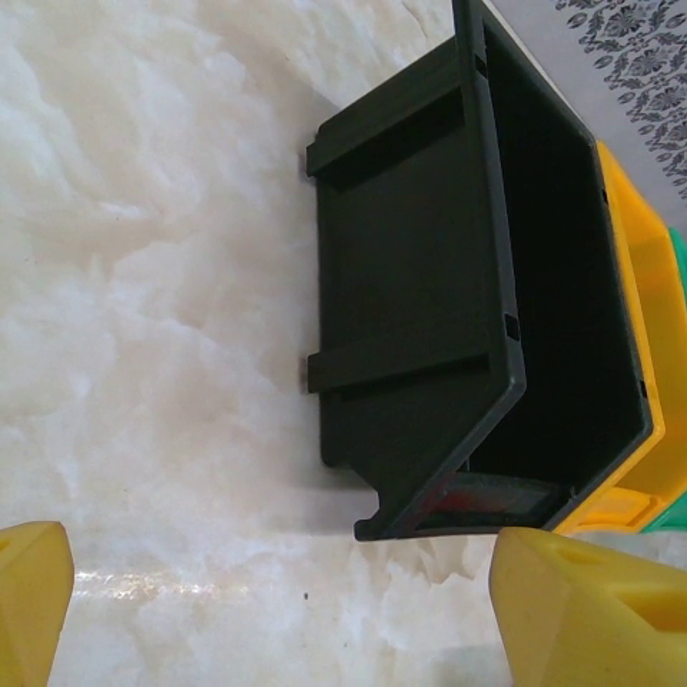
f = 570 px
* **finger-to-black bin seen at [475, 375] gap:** 8.7 cm
